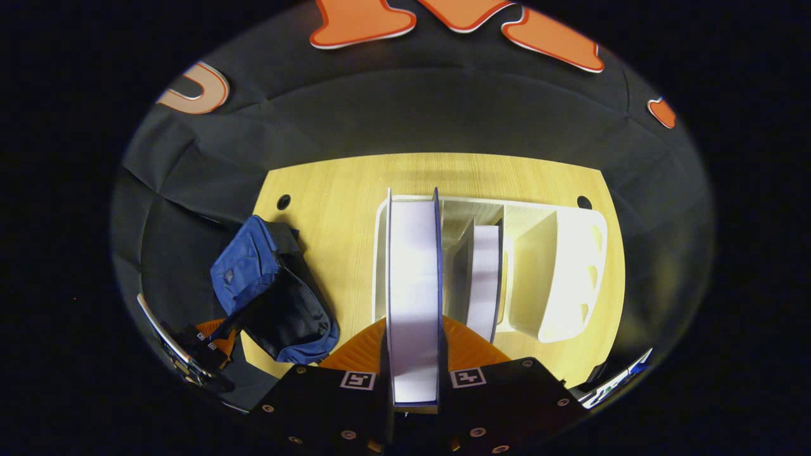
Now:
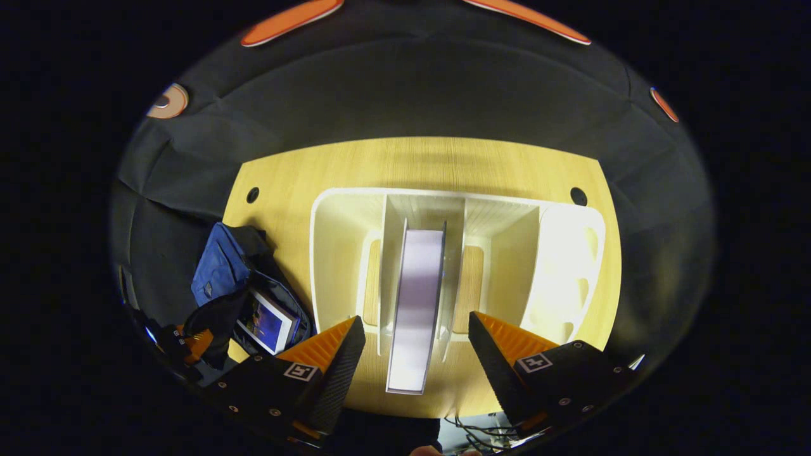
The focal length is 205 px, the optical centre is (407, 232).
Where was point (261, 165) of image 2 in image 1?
[292, 173]
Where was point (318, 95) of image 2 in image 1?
[364, 111]
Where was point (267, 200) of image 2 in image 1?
[300, 207]
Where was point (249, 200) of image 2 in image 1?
[280, 207]
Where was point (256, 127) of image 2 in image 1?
[294, 135]
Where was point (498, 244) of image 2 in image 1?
[519, 246]
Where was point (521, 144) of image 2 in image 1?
[534, 158]
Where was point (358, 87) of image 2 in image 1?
[403, 107]
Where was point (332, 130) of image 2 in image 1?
[369, 143]
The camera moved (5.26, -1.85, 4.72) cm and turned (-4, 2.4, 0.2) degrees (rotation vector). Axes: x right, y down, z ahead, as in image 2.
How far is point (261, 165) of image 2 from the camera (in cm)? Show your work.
In image 1: (292, 173)
Lens distortion: too large to triangulate
Depth: about 48.3 cm
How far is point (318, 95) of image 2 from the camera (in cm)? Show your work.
In image 1: (364, 111)
Lens distortion: too large to triangulate
Depth: about 23.1 cm
